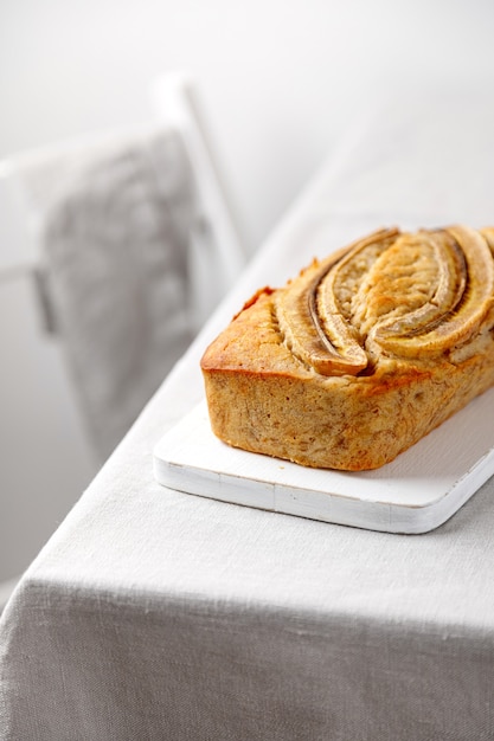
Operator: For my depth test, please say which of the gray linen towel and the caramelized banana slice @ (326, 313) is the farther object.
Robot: The gray linen towel
